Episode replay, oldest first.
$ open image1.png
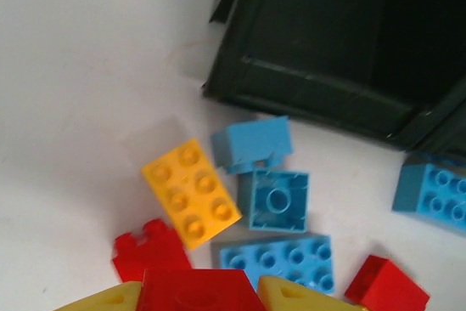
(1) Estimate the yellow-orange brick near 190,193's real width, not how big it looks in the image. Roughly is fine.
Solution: 3 cm
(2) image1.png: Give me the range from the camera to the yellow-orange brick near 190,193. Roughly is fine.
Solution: 16 cm
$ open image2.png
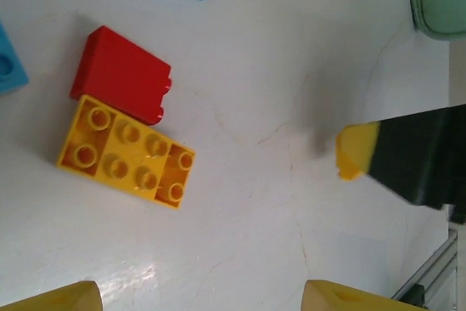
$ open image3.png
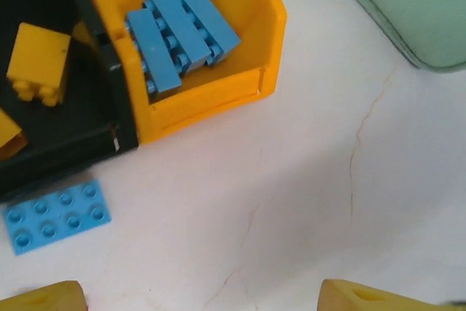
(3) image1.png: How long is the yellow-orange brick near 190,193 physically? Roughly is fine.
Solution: 5 cm
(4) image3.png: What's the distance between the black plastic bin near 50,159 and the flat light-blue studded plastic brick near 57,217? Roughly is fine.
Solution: 4 cm
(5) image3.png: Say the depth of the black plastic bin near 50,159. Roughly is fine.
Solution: 20 cm
